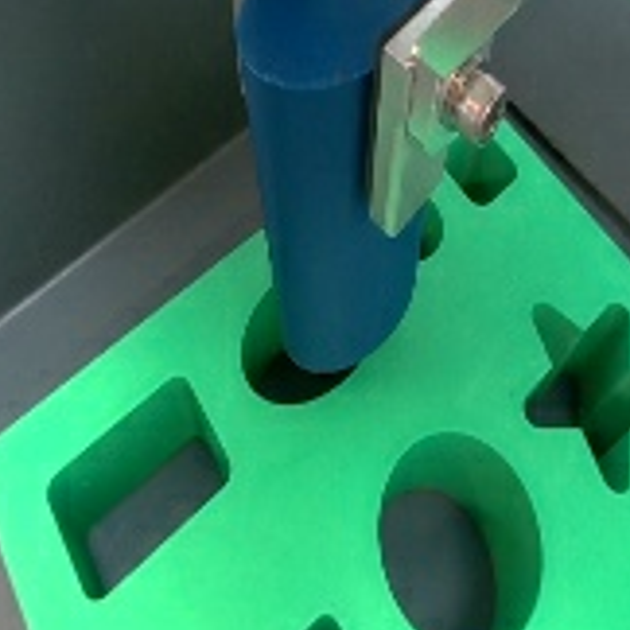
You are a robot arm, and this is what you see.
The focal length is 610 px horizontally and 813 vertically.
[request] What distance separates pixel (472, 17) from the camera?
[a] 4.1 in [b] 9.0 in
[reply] a
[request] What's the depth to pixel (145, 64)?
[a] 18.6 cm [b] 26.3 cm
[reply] b
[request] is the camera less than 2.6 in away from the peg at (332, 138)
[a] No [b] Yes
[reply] a
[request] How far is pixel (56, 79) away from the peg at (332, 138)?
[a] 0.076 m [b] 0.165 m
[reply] b
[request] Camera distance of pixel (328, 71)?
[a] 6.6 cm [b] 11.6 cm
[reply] b
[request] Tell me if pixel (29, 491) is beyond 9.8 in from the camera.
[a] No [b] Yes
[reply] a
